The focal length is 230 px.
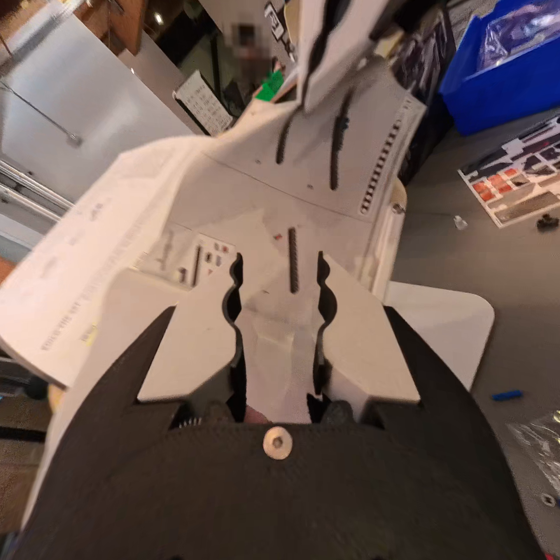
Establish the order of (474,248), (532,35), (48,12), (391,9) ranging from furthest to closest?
(48,12)
(532,35)
(474,248)
(391,9)

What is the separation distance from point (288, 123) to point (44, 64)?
493.0 cm

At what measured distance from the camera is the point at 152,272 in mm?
205

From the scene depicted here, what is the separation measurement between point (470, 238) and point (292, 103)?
1.017ft

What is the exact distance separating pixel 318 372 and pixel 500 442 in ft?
0.91

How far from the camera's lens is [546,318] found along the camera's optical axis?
0.24 meters

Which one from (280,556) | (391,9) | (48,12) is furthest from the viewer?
(48,12)

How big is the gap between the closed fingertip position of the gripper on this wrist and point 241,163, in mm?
131

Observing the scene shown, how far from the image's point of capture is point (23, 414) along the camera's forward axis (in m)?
2.46

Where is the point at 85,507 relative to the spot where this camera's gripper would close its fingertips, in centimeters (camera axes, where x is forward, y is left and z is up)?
(-11.1, 3.4, -5.5)

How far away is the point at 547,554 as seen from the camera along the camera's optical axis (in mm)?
179

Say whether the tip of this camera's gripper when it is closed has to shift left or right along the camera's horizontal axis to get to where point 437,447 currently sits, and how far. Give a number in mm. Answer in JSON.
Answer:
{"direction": "right", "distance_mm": 35}

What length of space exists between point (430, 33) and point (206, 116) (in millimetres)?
1545

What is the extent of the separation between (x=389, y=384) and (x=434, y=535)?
30 millimetres

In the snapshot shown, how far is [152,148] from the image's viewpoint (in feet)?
1.04

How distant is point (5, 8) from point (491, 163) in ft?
15.16

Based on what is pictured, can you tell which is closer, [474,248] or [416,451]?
[416,451]

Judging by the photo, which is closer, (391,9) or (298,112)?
(391,9)

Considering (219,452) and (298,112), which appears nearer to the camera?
(219,452)

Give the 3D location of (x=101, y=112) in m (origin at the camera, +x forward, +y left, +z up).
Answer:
(3.436, 2.604, 2.446)

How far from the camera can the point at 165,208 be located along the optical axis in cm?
24.0

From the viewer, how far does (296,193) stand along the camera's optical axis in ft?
0.76

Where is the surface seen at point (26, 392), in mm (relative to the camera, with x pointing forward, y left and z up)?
(2614, 2819, -1251)

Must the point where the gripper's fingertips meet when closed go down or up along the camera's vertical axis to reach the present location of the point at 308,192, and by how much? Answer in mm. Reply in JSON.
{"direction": "up", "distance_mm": 71}

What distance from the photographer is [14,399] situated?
2582 millimetres

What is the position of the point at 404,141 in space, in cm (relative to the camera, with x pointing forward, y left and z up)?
(23.9, -12.6, 14.1)

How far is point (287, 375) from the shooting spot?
16.1 centimetres
